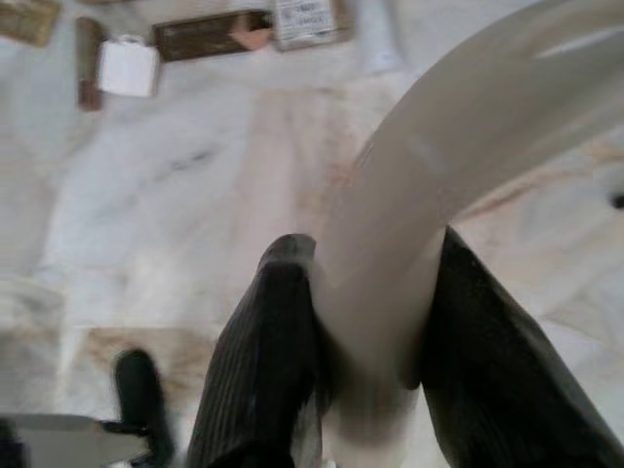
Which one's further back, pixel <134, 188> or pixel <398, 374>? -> pixel <134, 188>
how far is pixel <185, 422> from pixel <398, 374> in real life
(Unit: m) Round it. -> 0.66
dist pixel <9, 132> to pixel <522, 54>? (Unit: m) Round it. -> 0.92
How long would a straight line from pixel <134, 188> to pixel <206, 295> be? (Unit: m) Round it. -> 0.23
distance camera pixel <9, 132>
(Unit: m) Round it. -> 0.74
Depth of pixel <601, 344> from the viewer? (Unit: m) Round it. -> 0.60
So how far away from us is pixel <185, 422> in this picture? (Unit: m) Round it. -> 0.62
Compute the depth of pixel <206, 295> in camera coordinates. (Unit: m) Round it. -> 0.65
